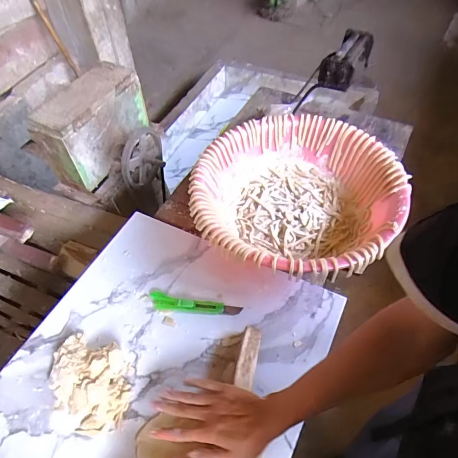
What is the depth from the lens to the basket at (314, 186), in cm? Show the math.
Opposite edges: (188, 191), (412, 191)
Actual size parallel to the image plane ≈ 47.6 cm
Apparent size = 412 − 188 = 224 px
Focal length ≈ 350 px
Distance from the camera = focal length × actual size / apparent size = 350 × 47.6 / 224 = 74.4 cm
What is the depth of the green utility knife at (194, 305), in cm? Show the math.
Opposite edges: (149, 295), (239, 313)
Actual size parallel to the image plane ≈ 17.4 cm
Apparent size = √((239 − 149)² + (313 − 295)²) = 92 px
Distance from the camera = focal length × actual size / apparent size = 350 × 17.4 / 92 = 66.2 cm
